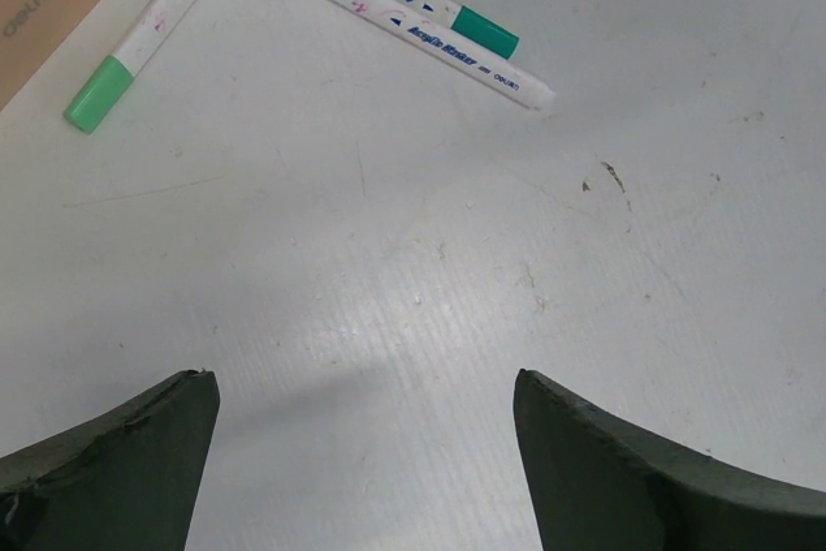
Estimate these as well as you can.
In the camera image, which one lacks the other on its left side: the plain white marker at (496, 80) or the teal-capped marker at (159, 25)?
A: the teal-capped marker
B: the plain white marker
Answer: A: the teal-capped marker
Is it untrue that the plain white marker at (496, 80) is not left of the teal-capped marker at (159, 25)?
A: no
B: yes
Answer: A: no
